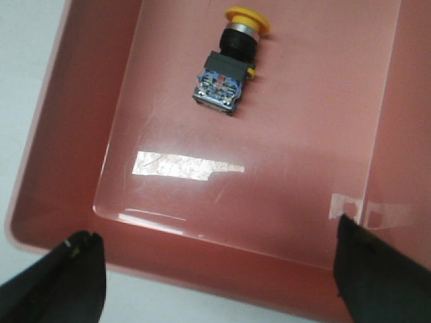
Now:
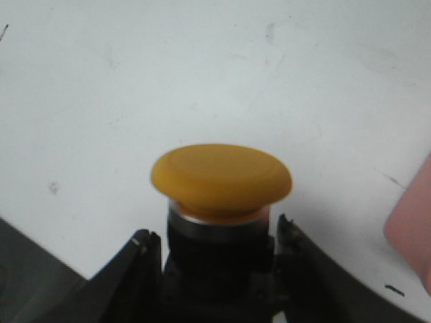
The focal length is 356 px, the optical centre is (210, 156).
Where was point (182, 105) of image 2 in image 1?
out of view
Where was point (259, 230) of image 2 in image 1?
on the gripper
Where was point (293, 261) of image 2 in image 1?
on the gripper
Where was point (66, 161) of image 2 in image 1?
out of view
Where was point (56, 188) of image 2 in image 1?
out of view
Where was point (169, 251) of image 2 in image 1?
on the gripper
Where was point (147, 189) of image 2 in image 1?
out of view
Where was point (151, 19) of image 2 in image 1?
out of view
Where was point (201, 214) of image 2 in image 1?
moved
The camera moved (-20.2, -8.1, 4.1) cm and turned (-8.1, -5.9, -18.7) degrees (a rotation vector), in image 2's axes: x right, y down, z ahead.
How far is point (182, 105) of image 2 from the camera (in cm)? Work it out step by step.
Match in image 1: out of view, so can't triangulate
Depth ≈ 29.6 cm
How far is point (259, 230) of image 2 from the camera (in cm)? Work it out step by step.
Match in image 1: it moves with the camera, so can't triangulate
Depth ≈ 10.4 cm
